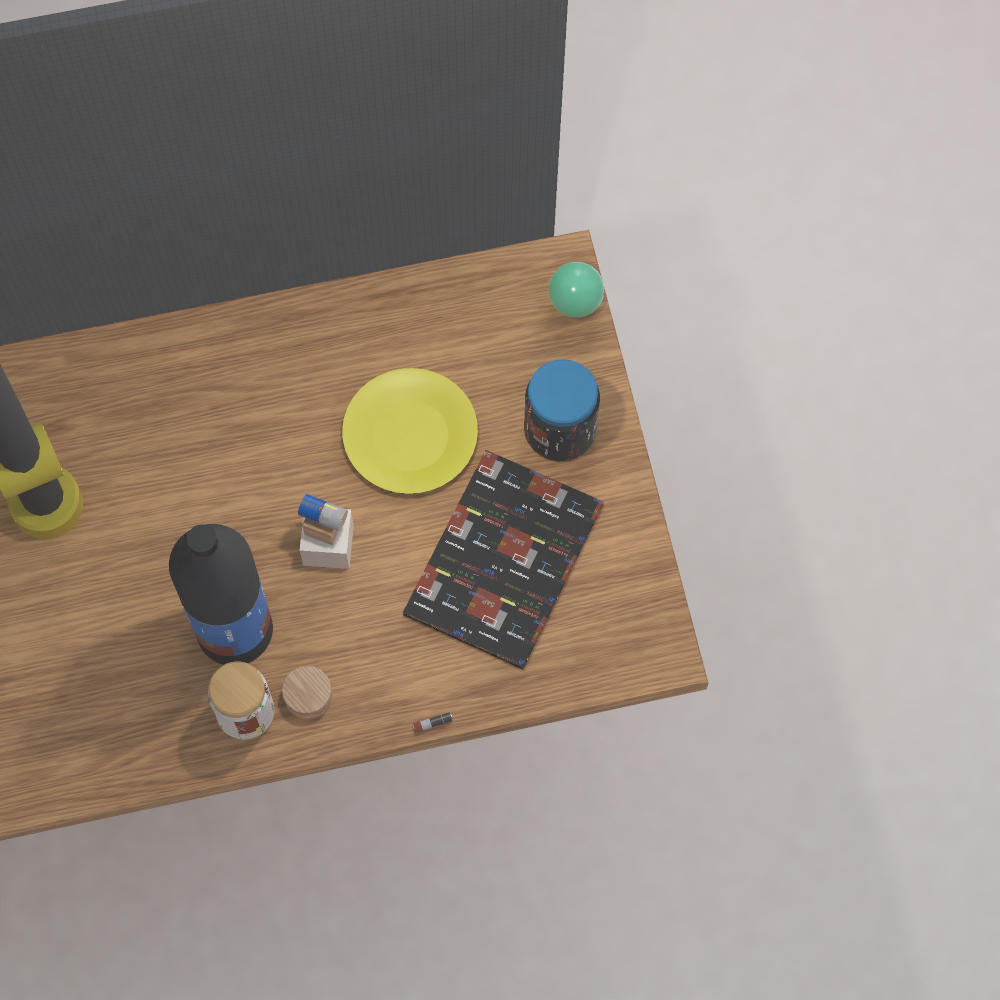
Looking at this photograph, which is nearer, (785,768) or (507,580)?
(507,580)

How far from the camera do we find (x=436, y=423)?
8.616 ft

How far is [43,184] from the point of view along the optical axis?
106.77 inches

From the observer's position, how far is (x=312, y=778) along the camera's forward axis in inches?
130.73

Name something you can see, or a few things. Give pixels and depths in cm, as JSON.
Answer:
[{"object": "plate", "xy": [410, 430], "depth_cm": 262.3}, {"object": "bottle", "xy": [221, 593], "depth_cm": 230.1}]

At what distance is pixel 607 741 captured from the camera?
131.60 inches

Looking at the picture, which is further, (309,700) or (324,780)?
(324,780)

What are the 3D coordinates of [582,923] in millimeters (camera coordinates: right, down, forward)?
(121, 620, 3246)

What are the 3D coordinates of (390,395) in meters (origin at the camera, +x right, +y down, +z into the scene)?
(-0.130, -0.124, 2.633)

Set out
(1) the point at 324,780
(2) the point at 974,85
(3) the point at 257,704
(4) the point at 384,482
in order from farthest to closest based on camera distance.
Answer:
(2) the point at 974,85
(1) the point at 324,780
(4) the point at 384,482
(3) the point at 257,704

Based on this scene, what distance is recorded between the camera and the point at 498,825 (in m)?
3.297

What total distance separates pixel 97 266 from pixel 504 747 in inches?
37.75

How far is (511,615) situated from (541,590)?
4.6cm

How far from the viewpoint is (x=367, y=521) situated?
2.587m

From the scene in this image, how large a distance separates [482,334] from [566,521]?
0.262 metres

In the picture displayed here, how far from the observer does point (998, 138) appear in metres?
3.709

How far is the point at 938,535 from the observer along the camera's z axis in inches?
136.25

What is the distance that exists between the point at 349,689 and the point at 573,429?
1.279 ft
